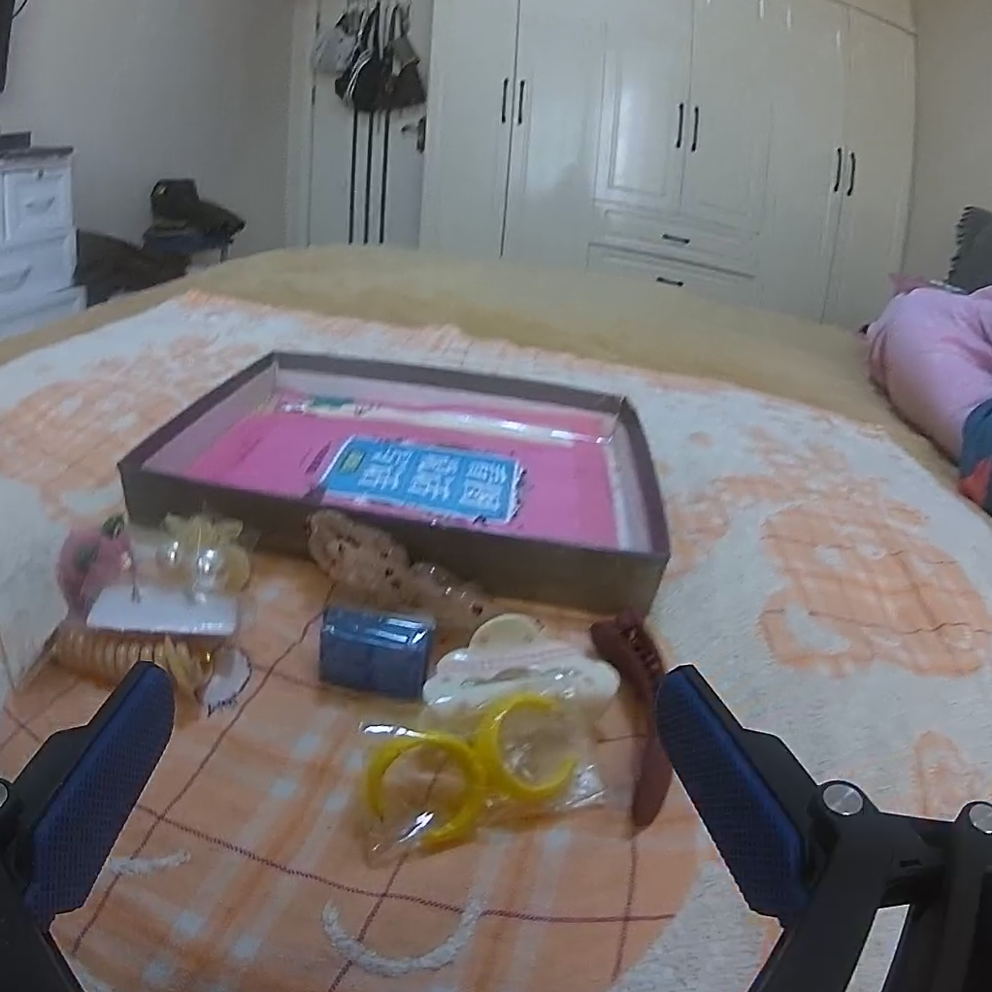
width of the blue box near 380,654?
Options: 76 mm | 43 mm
43 mm
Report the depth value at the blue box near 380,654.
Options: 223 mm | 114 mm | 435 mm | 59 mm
223 mm
